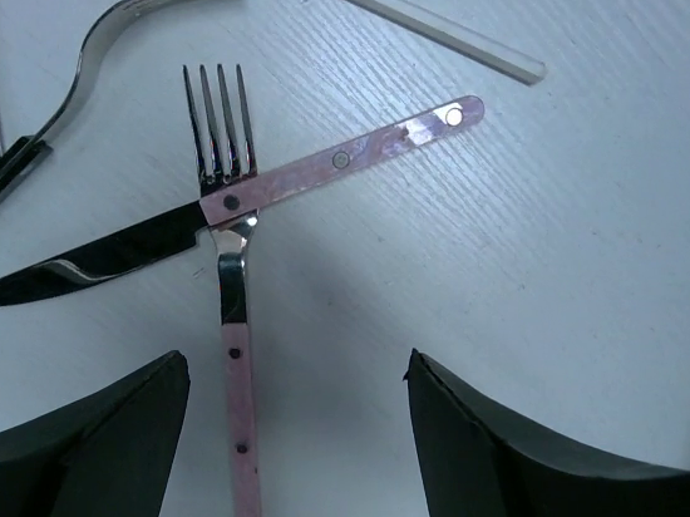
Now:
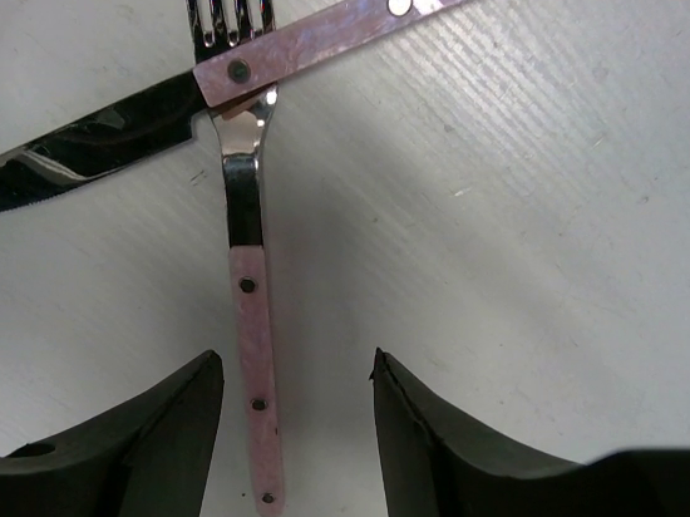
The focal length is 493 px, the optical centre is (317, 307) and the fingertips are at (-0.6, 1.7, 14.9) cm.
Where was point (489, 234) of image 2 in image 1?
[414, 312]
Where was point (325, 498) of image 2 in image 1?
out of view
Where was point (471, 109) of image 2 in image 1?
[395, 226]
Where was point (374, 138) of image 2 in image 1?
[328, 246]
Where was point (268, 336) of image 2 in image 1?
[250, 393]
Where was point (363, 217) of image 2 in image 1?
[321, 302]
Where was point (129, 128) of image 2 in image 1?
[150, 238]
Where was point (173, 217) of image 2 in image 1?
[178, 301]
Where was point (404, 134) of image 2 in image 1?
[350, 243]
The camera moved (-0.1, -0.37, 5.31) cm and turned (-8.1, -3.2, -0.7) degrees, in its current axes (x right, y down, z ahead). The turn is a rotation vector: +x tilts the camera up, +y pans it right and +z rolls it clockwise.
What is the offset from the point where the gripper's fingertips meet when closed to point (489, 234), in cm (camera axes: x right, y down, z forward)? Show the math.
Match in image 1: (414, 312)
Lens distortion: small
Without the rotation = (414, 312) rotated by (8.1, 3.2, 0.7) degrees = (444, 243)
Disparity in x = 444 − 489 = -45 px
Pixels from centre = 444 − 317 = 127 px
Depth = (focal length × move right − pixels from centre × move ahead) / disparity = (493 × (-0.1) − 127 × 5.31) / (-45) = (-49.3 − 674.37) / (-45) = -723.67 / (-45) = 16.1 cm
Right of the camera = (x − centre x) × depth / focal length = (489 − 317) × 16.1 / 493 = 5.6 cm
Down from the camera = (y − centre y) × depth / focal length = (234 − 307) × 16.1 / 493 = -2.4 cm
From the fingertips = (right, down, depth) − fingertips = (5.6, -2.4, 16.1) − (-0.6, 1.7, 14.9) = (6.2, -4.1, 1.2) cm
Between the fingers? no
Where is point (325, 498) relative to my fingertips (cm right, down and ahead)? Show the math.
Match in image 1: out of view, so can't triangulate
Estimated depth ≈ 20.4 cm
Right of the camera = (x − centre x) × depth / focal length = (325 − 317) × 20.4 / 493 = 0.3 cm
Down from the camera = (y − centre y) × depth / focal length = (498 − 307) × 20.4 / 493 = 7.9 cm
From the fingertips = (right, down, depth) − fingertips = (0.3, 7.9, 20.4) − (-0.6, 1.7, 14.9) = (0.9, 6.2, 5.5) cm
Between the fingers? no
